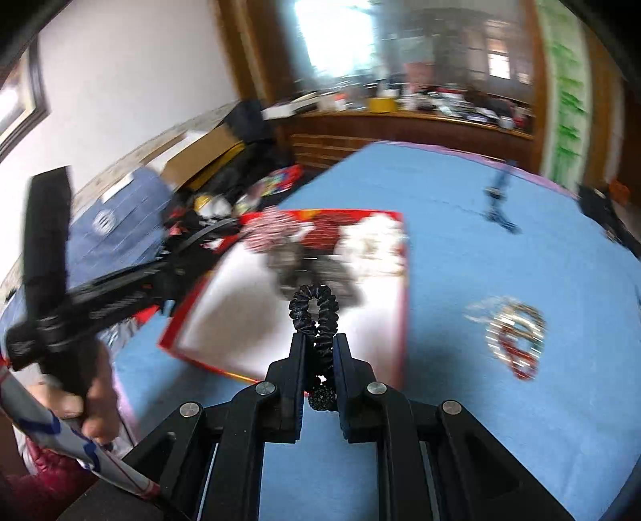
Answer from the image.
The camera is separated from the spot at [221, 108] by 128.9cm.
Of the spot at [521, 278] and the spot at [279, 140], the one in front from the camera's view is the spot at [521, 278].
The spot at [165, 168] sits 82.8cm from the camera.
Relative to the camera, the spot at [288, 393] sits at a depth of 7.4cm.
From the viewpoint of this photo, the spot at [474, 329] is 22.0cm away.
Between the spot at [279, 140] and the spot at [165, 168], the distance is 65.1cm.
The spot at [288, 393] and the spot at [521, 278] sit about 33.5cm from each other.
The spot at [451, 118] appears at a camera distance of 57.9cm.
